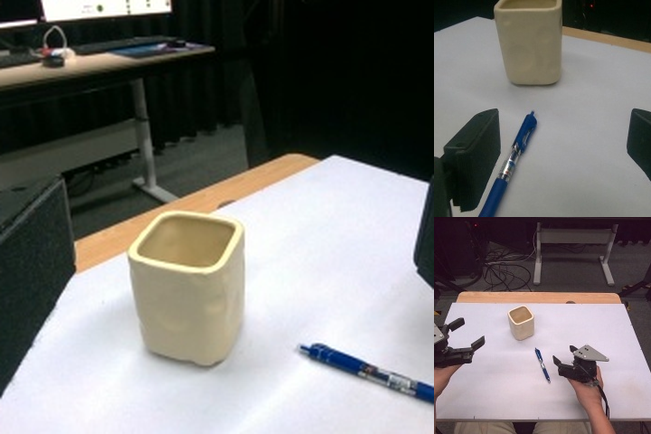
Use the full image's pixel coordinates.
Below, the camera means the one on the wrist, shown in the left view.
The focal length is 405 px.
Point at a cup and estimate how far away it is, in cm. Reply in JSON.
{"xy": [188, 286], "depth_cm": 29.9}
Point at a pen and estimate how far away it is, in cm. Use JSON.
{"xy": [390, 379], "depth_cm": 32.0}
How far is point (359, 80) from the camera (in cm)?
117.3
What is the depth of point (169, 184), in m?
2.158
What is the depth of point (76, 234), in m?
1.766
